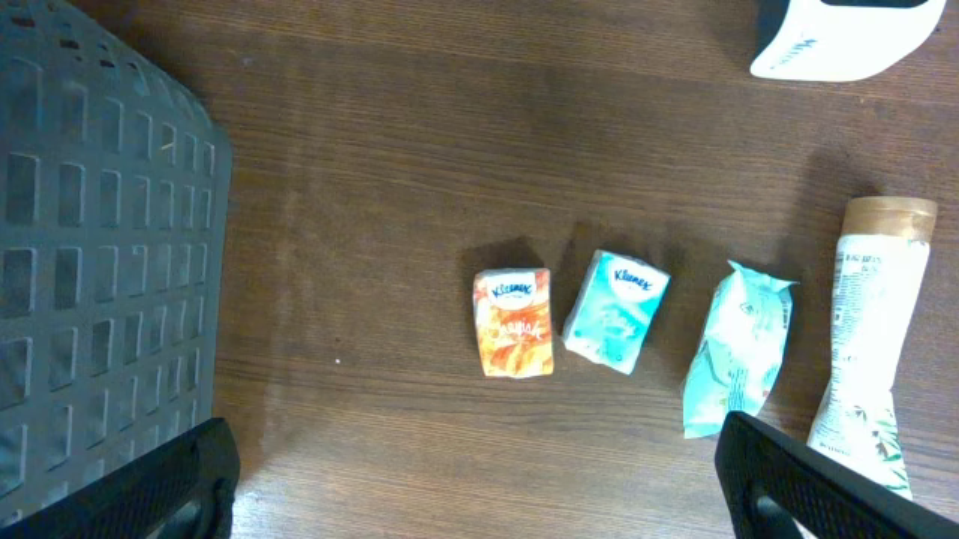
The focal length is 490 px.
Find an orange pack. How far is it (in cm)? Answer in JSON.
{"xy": [511, 291], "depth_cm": 34.4}
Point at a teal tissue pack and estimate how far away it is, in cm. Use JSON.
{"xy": [624, 286], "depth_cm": 33.8}
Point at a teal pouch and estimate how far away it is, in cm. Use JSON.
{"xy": [737, 361], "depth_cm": 32.4}
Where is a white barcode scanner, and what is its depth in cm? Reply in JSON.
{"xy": [830, 39], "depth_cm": 30.1}
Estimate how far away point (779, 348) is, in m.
0.329
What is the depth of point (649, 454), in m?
0.374
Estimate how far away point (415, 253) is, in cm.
37.3
